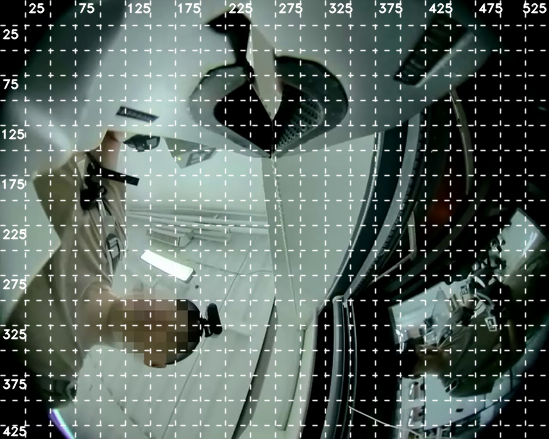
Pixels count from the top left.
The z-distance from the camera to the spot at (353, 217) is 0.290 meters.
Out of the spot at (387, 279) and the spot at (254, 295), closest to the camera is the spot at (387, 279).
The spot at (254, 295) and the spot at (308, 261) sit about 1.300 meters from each other.
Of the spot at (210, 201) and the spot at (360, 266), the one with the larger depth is the spot at (210, 201).
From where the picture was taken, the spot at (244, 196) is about 2.145 meters away.
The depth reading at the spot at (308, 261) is 0.412 meters.
